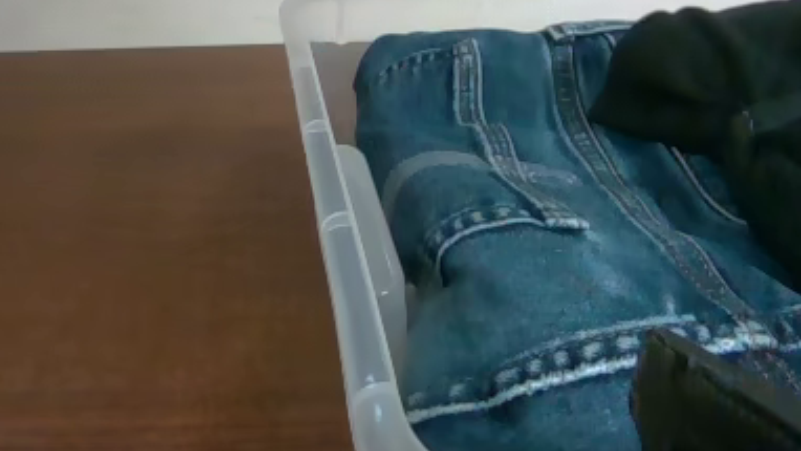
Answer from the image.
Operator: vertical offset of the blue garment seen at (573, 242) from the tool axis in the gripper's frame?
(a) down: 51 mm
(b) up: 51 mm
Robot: a
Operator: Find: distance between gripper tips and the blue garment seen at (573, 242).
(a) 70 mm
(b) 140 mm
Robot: b
